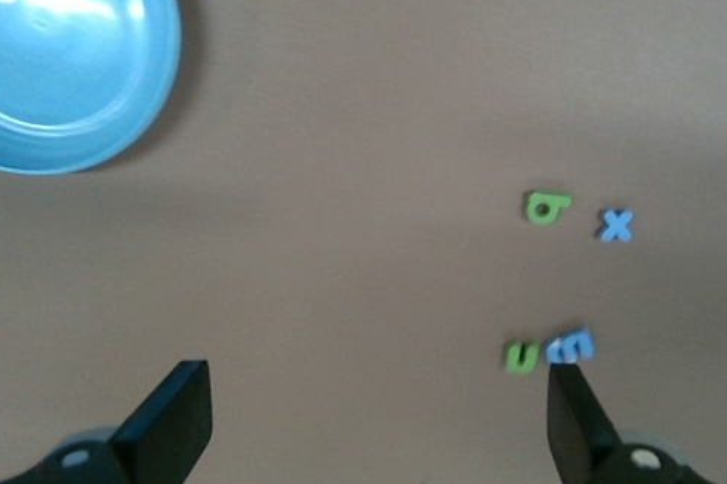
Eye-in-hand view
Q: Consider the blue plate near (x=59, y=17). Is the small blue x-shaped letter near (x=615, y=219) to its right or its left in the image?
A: Right
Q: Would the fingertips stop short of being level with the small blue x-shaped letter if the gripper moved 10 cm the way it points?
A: Yes
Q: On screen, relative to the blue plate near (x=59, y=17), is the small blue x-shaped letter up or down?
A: Down
